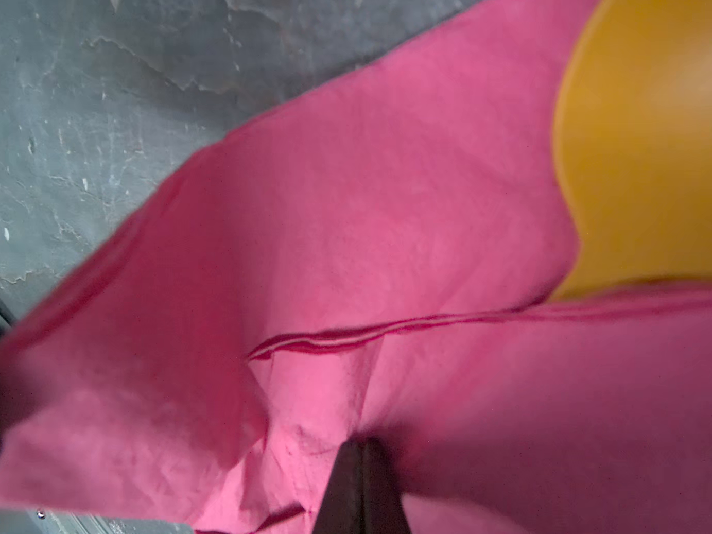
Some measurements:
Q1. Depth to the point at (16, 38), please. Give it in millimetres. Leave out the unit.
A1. 147

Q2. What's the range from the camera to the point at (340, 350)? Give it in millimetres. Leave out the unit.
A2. 87

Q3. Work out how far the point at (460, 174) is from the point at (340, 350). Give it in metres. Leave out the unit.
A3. 0.048

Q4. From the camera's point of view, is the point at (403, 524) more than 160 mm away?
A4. Nope.

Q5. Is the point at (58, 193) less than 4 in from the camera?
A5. Nope.

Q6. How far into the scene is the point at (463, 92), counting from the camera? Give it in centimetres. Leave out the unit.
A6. 6.2

